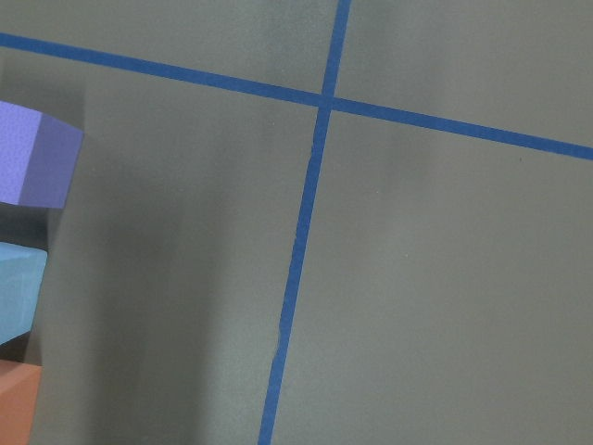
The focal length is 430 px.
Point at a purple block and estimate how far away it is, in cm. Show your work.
Position in the image: (40, 146)
Endpoints: (20, 204), (43, 113)
Apparent size = sqrt((43 - 20)**2 + (204 - 113)**2) = 94 px
True size ~ 6.0 cm
Distance from the camera = focal length * true size / apparent size = 430 * 6.0 / 94 = 27.4 cm
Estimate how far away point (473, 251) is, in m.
0.350
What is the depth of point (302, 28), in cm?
33.9
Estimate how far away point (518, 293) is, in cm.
35.2
